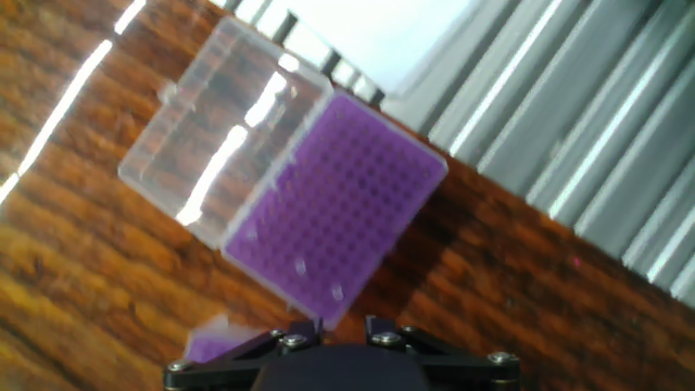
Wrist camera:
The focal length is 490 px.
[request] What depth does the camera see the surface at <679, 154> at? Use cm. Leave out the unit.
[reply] 33.2
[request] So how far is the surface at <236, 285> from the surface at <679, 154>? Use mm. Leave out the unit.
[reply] 312
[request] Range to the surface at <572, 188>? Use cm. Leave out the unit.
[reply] 33.3
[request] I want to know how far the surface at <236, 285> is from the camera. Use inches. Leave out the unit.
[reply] 13.1
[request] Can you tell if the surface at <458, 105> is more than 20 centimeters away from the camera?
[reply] Yes.
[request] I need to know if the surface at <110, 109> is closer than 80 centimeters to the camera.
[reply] Yes.
